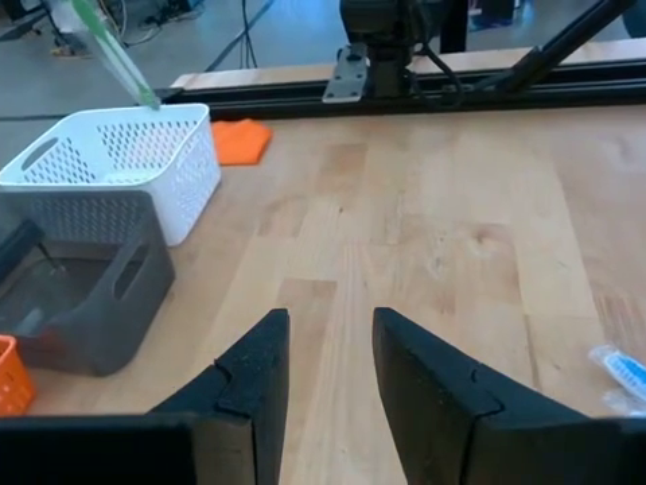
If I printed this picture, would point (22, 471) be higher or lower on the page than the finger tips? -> lower
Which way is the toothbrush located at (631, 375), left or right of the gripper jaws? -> right
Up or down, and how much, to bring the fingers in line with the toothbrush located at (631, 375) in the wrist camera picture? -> down by 9.9 centimeters
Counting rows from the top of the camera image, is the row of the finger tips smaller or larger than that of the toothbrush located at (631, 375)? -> smaller
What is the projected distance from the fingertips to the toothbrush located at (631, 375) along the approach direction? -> 11.2 centimeters
